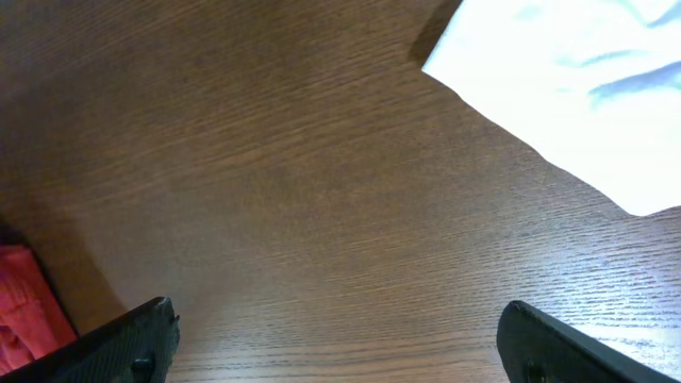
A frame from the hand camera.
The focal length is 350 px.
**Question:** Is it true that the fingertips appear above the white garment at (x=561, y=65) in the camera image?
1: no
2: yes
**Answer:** 1

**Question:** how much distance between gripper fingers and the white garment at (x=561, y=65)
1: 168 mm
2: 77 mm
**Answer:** 1

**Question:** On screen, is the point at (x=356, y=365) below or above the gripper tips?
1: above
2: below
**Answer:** 2

